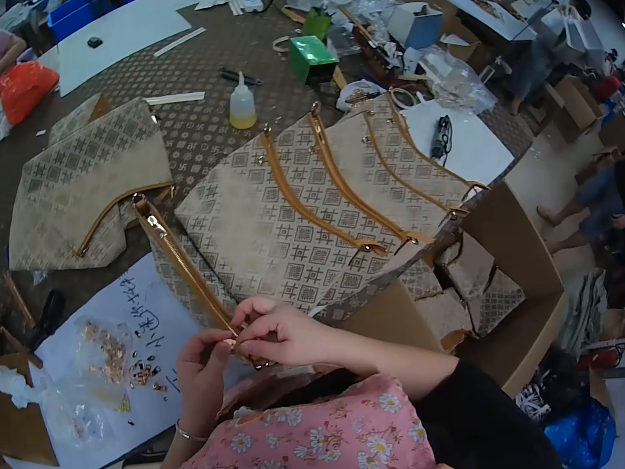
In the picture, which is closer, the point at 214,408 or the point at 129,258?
the point at 214,408

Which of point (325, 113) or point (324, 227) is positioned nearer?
point (324, 227)

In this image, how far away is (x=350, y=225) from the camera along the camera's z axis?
19.58 inches

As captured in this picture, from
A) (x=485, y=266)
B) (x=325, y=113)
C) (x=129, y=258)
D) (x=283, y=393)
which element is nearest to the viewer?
(x=283, y=393)

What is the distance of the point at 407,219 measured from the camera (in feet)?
1.826

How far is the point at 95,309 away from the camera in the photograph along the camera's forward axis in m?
0.506

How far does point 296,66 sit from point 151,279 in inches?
29.19

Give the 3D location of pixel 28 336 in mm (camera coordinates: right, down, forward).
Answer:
(-720, 248, 442)

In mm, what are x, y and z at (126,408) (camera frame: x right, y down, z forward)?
(-390, 367, 445)

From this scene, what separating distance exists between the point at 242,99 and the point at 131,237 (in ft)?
1.362

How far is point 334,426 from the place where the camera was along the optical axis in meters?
0.209

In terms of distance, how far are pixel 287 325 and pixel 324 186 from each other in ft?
0.909

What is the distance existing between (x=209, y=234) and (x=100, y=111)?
1.514 ft

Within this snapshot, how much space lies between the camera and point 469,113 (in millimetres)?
879

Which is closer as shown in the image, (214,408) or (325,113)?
(214,408)

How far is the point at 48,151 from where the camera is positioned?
1.181ft

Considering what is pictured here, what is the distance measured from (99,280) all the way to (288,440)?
1.875 ft

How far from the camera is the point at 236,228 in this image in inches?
20.22

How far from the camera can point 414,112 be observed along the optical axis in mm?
838

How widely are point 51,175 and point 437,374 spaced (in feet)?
2.413

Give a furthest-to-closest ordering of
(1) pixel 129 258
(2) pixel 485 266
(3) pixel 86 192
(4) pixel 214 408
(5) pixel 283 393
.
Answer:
(2) pixel 485 266 → (1) pixel 129 258 → (3) pixel 86 192 → (5) pixel 283 393 → (4) pixel 214 408

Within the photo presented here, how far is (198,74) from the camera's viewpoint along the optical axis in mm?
798

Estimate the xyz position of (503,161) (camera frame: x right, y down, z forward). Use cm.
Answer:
(69.7, -27.4, 88.0)
